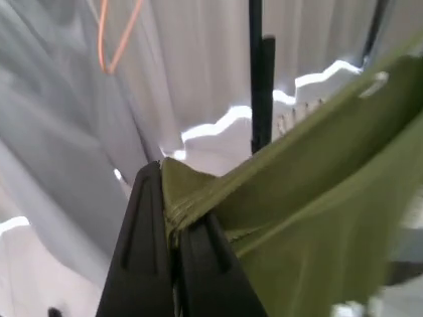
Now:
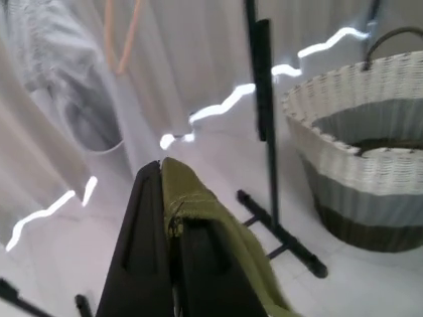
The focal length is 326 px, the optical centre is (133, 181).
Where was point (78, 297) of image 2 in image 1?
[51, 310]
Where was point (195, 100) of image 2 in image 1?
[190, 117]
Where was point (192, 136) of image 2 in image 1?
[184, 153]
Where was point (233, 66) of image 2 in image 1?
[229, 88]
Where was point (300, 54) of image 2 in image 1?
[297, 82]
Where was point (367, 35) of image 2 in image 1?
[360, 71]
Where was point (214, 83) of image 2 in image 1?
[209, 102]
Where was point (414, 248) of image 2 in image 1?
[401, 284]
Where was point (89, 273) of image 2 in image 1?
[65, 285]
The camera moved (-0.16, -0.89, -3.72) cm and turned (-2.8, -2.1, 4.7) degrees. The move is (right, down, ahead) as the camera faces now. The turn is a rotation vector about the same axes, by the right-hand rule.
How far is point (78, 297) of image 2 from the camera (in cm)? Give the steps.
Match in image 1: (51, 310)
Lens distortion: small
Corrected for the turn = (51, 310) rotated by (2.8, 2.1, -4.7) degrees = (75, 297)
Shift in x = 75 − 78 = -3 px, too small to triangulate
Estimated depth ≈ 118.9 cm
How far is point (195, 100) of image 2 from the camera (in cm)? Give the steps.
Match in image 1: (190, 117)
Lens distortion: small
Corrected for the turn = (190, 117) rotated by (2.8, 2.1, -4.7) degrees = (197, 95)
Shift in y = 95 − 100 = -5 px, too small to triangulate
Estimated depth ≈ 149.5 cm
